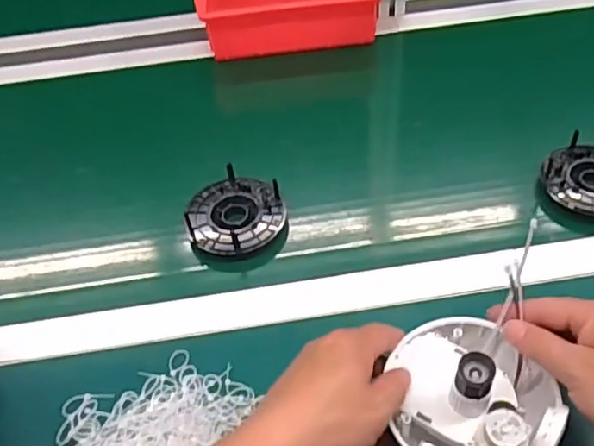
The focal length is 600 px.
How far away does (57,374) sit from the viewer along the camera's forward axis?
0.530m

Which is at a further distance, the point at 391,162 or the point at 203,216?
the point at 391,162

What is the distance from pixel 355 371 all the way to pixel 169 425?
0.184 metres

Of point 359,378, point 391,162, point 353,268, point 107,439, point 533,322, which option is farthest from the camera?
point 391,162

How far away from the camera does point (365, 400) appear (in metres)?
0.348

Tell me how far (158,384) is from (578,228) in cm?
42.7

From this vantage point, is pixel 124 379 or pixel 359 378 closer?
pixel 359 378

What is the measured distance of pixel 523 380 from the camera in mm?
418

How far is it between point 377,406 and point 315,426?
0.042 meters

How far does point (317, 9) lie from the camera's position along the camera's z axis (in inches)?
30.55

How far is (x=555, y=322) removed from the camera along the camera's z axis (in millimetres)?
392

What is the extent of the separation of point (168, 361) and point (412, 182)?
0.657 metres

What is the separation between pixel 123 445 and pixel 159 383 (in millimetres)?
62

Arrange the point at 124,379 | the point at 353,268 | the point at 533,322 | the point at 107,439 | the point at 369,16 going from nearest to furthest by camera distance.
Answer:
the point at 533,322 → the point at 107,439 → the point at 124,379 → the point at 353,268 → the point at 369,16

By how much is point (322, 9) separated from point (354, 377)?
1.834ft

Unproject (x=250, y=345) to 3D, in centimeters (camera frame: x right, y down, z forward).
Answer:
(-4.1, 10.8, 52.5)

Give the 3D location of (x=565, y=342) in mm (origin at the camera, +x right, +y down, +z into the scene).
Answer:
(173, 77, 377)

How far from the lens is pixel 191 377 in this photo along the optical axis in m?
0.501

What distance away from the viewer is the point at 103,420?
481mm

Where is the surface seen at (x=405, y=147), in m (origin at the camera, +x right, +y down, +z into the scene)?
(0.192, -0.134, 1.049)

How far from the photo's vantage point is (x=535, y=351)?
389 mm

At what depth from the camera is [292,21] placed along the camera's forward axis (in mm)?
784

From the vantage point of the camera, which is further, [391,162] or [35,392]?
[391,162]
